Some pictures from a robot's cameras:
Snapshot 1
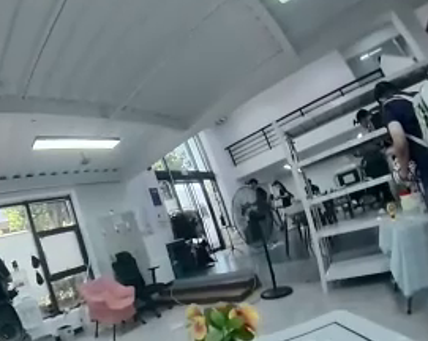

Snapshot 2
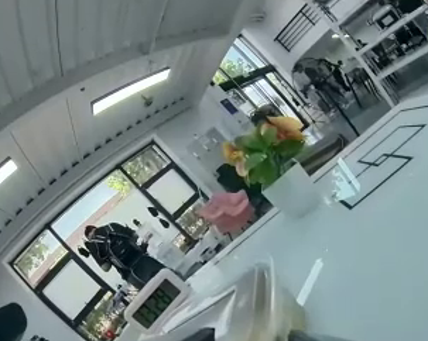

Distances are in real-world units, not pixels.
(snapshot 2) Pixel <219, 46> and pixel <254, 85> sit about 2.55 metres from each other.
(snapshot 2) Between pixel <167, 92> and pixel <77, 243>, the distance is 3.13 metres.
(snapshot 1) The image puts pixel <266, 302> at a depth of 2.65 metres.
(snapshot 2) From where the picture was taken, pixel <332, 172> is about 0.33 metres away.
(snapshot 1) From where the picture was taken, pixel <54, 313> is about 2.70 metres away.
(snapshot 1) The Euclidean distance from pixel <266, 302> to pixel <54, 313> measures 3.18 metres.
